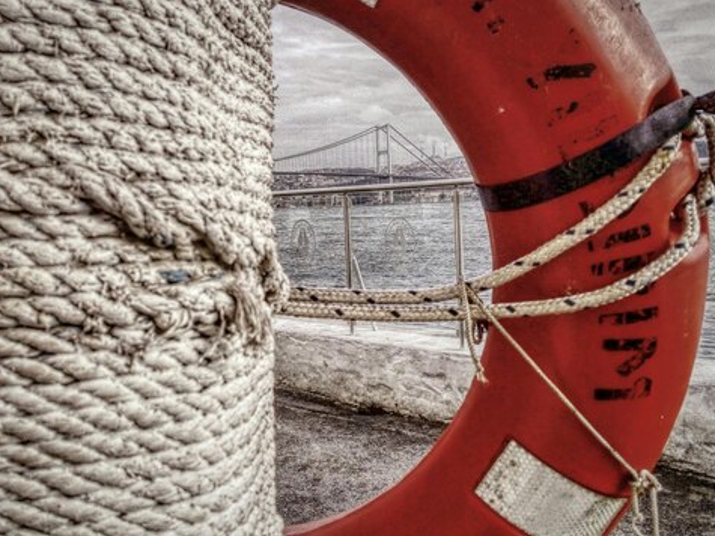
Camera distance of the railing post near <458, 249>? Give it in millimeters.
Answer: Close to 3390 mm.
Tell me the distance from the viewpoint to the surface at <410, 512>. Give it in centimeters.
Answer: 155.0 cm.
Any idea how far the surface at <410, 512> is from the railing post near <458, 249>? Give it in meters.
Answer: They're about 1.977 m apart.
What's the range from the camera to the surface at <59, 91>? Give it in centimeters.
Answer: It's 100.4 cm away.
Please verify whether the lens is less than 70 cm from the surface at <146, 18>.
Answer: No
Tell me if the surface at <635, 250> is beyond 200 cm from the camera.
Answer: No
